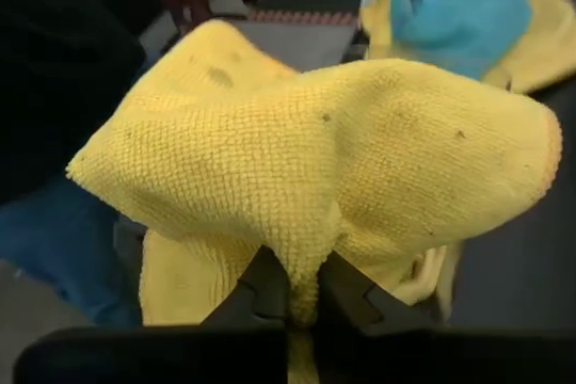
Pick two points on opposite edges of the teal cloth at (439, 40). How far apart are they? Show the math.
Real size ≈ 14.6 cm
Opposite edges: (393, 40), (517, 40)
Size in the image = 517 − 393 = 124 px
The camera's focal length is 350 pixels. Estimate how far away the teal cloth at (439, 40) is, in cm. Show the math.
Depth = focal length × real size / size in the image = 350 × 14.6 / 124 = 41.2 cm
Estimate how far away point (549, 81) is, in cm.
38.7
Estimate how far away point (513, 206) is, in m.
0.106
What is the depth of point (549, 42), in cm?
40.7
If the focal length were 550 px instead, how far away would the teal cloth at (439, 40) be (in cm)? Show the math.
Depth = focal length × real size / size in the image = 550 × 14.6 / 124 = 64.8 cm
